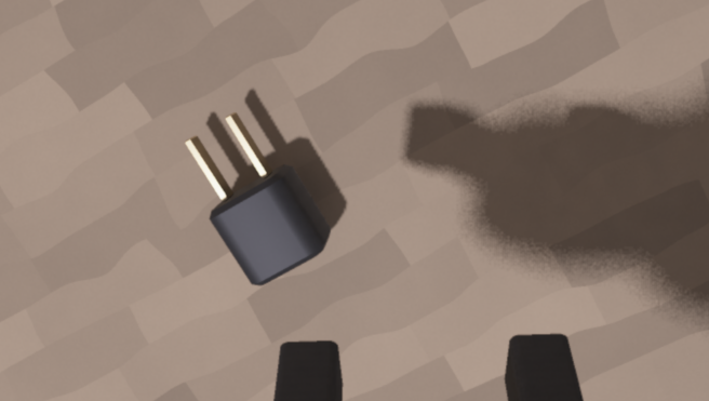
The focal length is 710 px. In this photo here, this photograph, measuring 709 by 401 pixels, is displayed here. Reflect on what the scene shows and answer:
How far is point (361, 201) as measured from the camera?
0.202 meters

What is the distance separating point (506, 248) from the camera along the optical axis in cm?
20.1

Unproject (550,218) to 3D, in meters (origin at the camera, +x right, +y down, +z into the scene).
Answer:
(0.055, 0.005, 0.198)

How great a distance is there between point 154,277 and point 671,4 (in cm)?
16.3

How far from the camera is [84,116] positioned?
0.668 feet

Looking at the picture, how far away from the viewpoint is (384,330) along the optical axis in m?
0.211

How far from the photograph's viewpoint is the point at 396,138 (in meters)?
0.196

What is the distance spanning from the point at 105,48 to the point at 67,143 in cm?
3.0

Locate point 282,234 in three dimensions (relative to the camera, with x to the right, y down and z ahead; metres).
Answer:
(-0.018, 0.009, 0.185)

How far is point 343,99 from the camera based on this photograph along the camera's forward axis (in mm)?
195

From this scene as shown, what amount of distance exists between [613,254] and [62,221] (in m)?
0.159

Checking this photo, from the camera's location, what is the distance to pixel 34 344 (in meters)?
0.223

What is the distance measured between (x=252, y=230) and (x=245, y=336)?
4.5cm

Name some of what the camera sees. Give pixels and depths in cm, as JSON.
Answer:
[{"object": "plug", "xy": [264, 214], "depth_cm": 18.4}]

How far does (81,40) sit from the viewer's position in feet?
0.650
